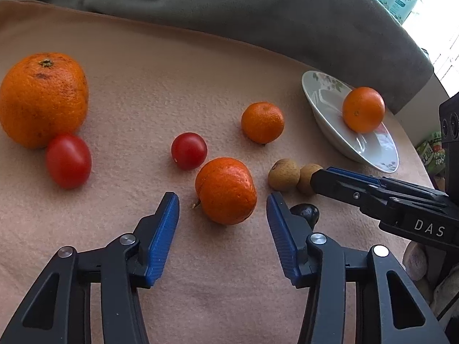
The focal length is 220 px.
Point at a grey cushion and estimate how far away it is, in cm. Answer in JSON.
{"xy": [303, 10], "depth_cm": 24.5}
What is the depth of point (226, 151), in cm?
17.4
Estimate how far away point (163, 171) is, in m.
0.143
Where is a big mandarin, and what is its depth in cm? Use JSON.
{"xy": [363, 105], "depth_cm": 24.0}
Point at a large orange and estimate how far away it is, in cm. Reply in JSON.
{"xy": [226, 192], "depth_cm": 11.4}
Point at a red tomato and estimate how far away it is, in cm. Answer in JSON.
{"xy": [188, 147], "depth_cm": 14.2}
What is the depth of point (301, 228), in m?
0.083
